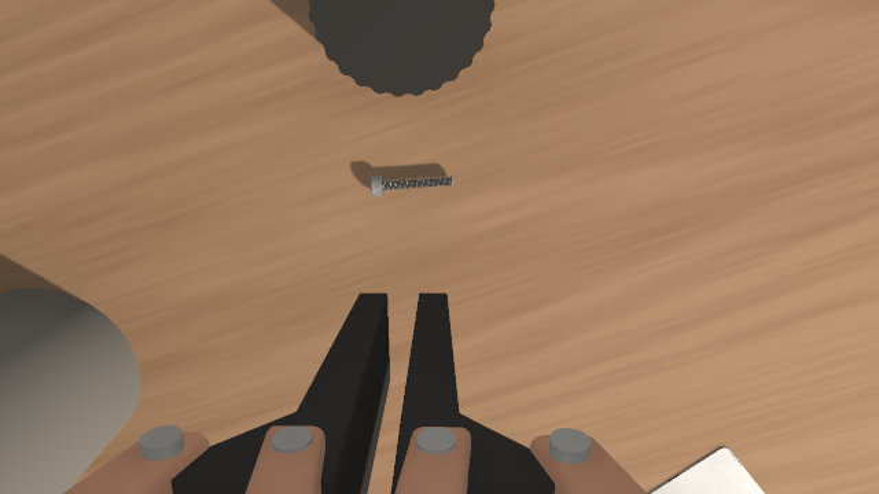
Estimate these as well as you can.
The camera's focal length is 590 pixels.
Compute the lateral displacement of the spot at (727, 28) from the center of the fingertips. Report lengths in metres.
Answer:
0.106 metres to the right
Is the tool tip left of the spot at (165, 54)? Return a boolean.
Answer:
false
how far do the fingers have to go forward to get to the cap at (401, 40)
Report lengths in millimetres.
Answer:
77 millimetres
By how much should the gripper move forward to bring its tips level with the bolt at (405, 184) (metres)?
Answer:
0.102 metres
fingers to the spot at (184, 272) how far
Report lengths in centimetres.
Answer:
14.4 centimetres
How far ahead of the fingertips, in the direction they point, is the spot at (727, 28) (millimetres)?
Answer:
111 millimetres
